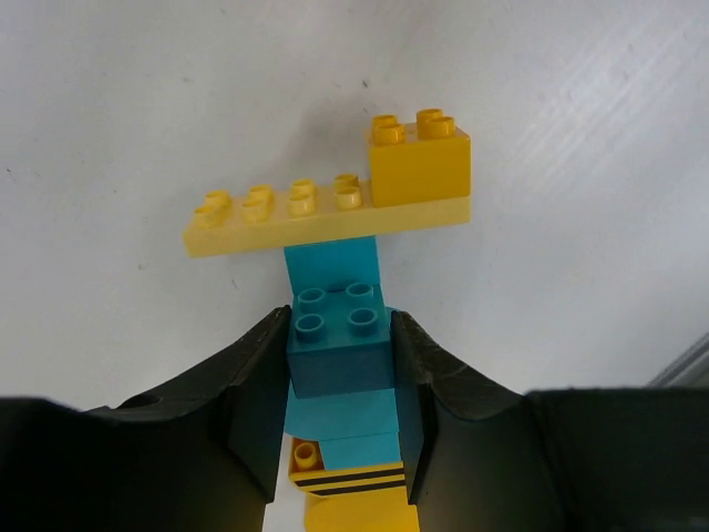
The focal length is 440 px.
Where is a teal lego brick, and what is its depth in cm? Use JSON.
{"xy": [334, 265], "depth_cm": 15.2}
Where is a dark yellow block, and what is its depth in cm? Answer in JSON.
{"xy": [419, 161], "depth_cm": 13.4}
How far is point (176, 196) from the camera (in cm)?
19.5
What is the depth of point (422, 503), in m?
0.081
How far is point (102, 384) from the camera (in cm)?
23.3
